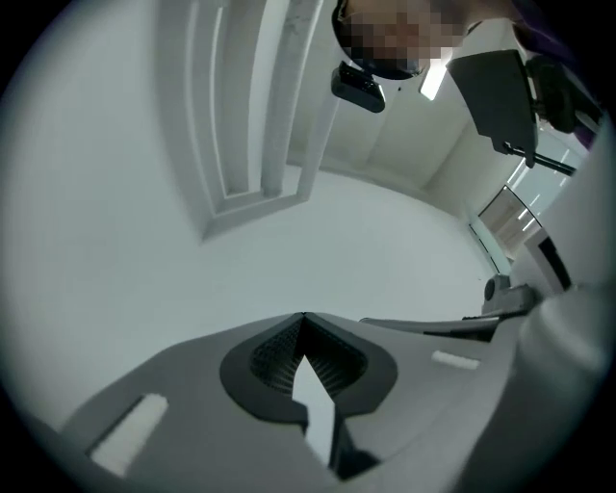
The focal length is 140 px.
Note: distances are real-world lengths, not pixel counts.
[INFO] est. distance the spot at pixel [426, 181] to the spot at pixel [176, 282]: 374.4 centimetres
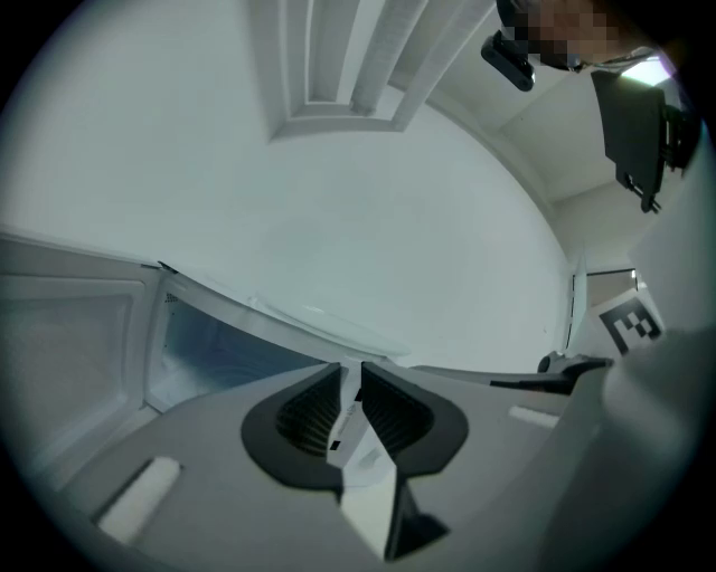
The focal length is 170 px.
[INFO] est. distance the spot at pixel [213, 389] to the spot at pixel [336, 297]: 42.6 centimetres
